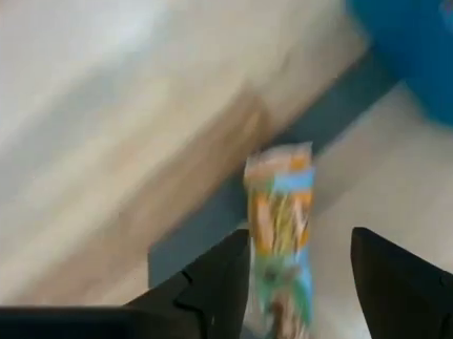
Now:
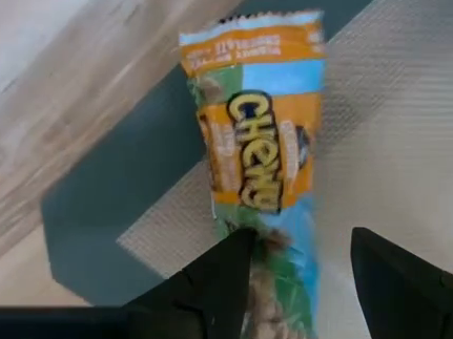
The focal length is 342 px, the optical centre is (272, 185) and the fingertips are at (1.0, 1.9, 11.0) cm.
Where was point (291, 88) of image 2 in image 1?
[298, 186]
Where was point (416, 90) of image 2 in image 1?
[367, 178]
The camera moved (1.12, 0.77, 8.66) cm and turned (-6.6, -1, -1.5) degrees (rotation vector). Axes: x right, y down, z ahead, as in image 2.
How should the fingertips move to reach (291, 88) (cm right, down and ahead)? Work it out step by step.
Same point in image 1: (298, 186)
Lens distortion: small
Without the rotation = (298, 186) rotated by (6.6, 1, 1.5) degrees = (305, 147)
Disparity in y = 147 - 88 = 59 px
Pixels from centre = 147 - 185 = -38 px
Depth = (focal length * move down - pixels from centre * move ahead) / disparity = (342 * 0.77 - (-38) * 8.66) / 59 = (263.34 - (-329.08)) / 59 = 592.42 / 59 = 10.0 cm
Right of the camera = (x - centre x) * depth / focal length = (291 - 272) * 10.0 / 342 = 0.6 cm
Down from the camera = (y - centre y) * depth / focal length = (88 - 185) * 10.0 / 342 = -2.8 cm
From the fingertips = (right, down, depth) - fingertips = (0.6, -2.8, 10.0) - (1.0, 1.9, 11.0) = (-0.4, -4.7, -1.0) cm
If I closed now, would that point be between the fingertips? no
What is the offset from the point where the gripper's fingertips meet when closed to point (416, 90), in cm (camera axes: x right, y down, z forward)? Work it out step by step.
Same point in image 1: (367, 178)
Lens distortion: small
Without the rotation = (367, 178) rotated by (6.6, 1, 1.5) degrees = (375, 141)
Disparity in y = 141 - 90 = 51 px
Pixels from centre = 141 - 185 = -44 px
Depth = (focal length * move down - pixels from centre * move ahead) / disparity = (342 * 0.77 - (-44) * 8.66) / 51 = (263.34 - (-381.04)) / 51 = 644.38 / 51 = 12.6 cm
Right of the camera = (x - centre x) * depth / focal length = (416 - 272) * 12.6 / 342 = 5.3 cm
Down from the camera = (y - centre y) * depth / focal length = (90 - 185) * 12.6 / 342 = -3.5 cm
From the fingertips = (right, down, depth) - fingertips = (5.3, -3.5, 12.6) - (1.0, 1.9, 11.0) = (4.3, -5.4, 1.6) cm
If I closed now, would that point be between the fingertips? no
